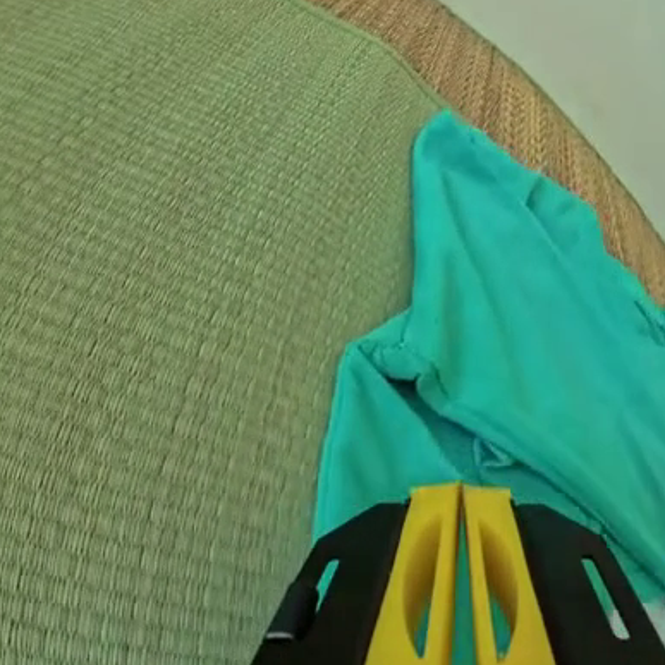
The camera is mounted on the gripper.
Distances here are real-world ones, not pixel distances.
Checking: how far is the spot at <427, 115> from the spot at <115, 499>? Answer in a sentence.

The spot at <115, 499> lies at a distance from the spot at <427, 115> of about 409 mm.

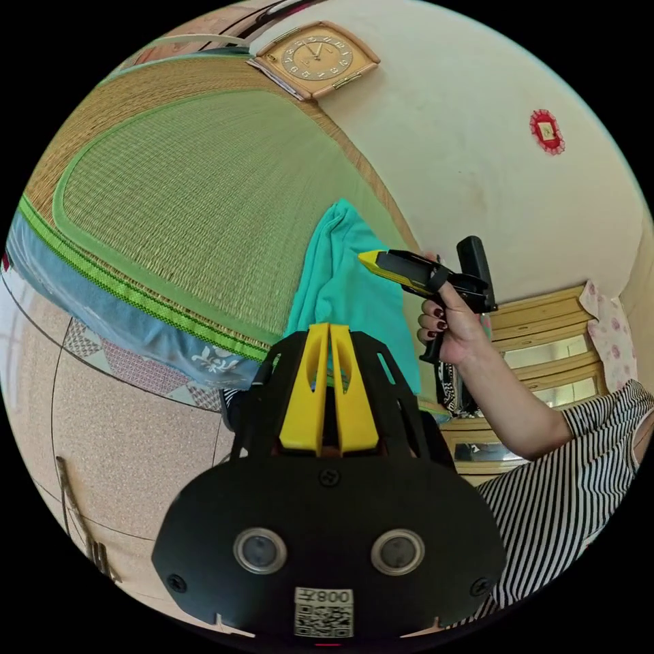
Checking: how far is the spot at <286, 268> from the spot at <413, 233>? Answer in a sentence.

The spot at <413, 233> lies at a distance from the spot at <286, 268> of about 1355 mm.

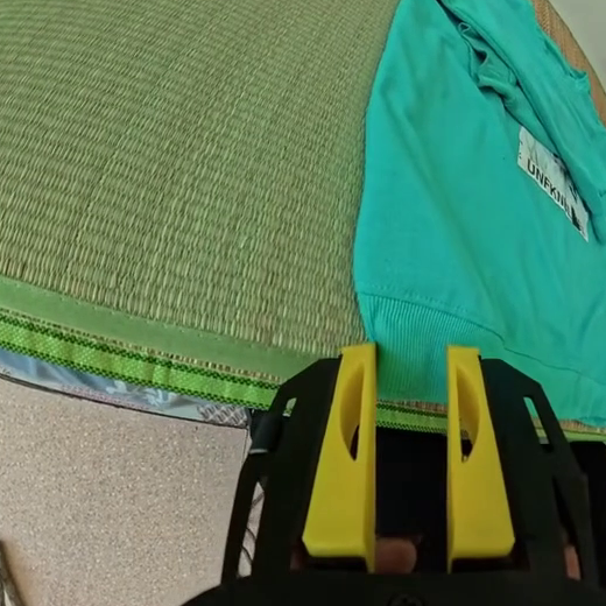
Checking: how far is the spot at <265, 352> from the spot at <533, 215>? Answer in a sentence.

The spot at <533, 215> lies at a distance from the spot at <265, 352> of about 408 mm.

